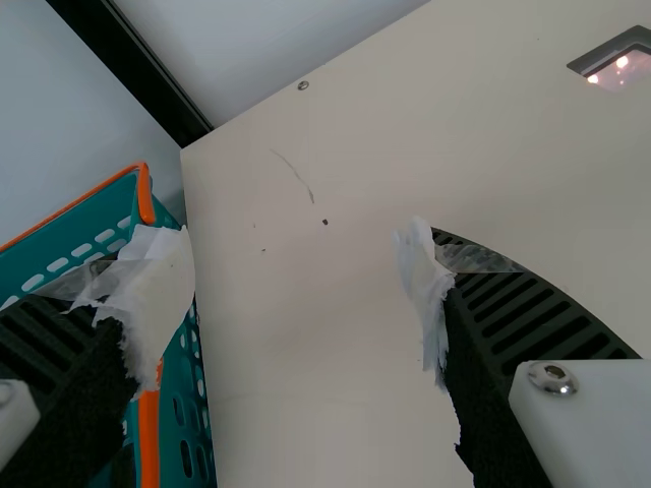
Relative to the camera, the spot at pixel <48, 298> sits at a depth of 93 millimetres.
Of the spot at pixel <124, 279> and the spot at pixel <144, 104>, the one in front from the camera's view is the spot at pixel <124, 279>.
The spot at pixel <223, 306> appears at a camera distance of 322 millimetres.
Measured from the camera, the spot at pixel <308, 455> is 234 millimetres away.
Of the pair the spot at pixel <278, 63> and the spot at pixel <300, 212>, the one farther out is the spot at pixel <278, 63>.
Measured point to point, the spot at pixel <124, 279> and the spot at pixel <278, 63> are 464 millimetres apart.
